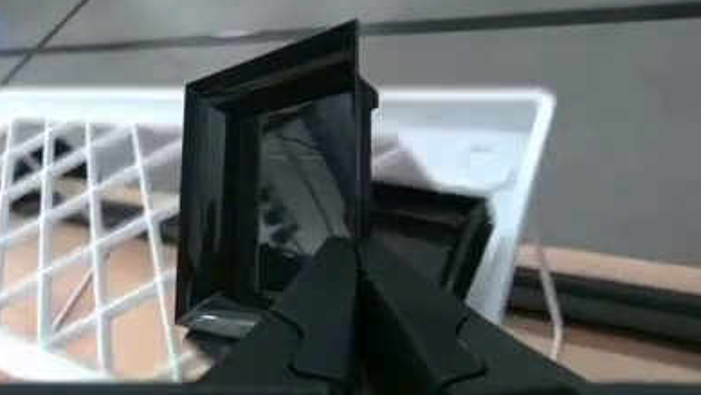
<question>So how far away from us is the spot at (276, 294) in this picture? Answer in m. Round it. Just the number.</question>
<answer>0.14</answer>
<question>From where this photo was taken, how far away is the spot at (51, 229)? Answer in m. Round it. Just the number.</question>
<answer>0.25</answer>
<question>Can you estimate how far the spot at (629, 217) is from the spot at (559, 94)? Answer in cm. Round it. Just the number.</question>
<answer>42</answer>
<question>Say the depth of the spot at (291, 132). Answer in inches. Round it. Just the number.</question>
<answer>6</answer>
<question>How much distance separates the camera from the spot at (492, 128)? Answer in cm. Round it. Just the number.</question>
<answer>20</answer>
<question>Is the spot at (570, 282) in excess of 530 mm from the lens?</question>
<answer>no</answer>
